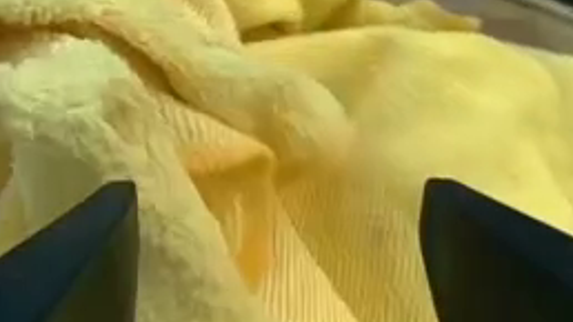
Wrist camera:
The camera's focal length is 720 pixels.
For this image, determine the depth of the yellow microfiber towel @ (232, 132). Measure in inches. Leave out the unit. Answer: 7.3
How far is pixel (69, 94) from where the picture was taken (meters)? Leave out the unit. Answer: 0.161
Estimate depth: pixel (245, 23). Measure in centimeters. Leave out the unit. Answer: 22.5
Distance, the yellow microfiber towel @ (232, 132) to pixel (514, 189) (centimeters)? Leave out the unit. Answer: 8.9
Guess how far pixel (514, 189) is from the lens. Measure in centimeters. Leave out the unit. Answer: 22.1
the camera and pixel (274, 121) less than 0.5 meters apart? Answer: yes
